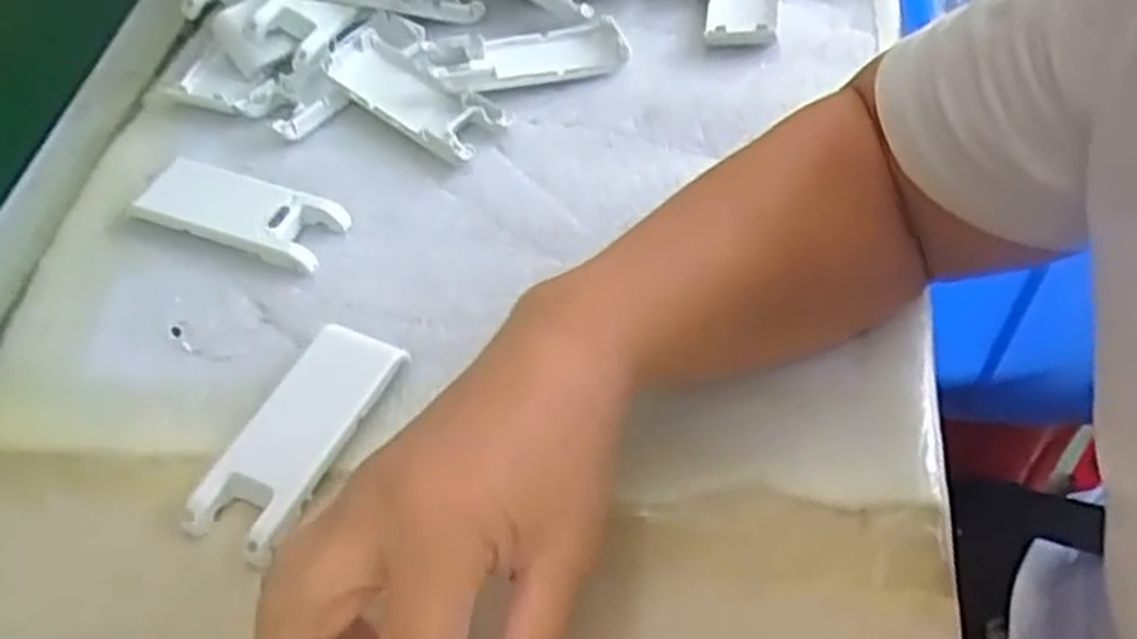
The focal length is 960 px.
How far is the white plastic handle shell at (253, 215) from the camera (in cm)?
45.1
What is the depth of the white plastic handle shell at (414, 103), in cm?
49.5
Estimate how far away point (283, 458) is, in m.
0.368
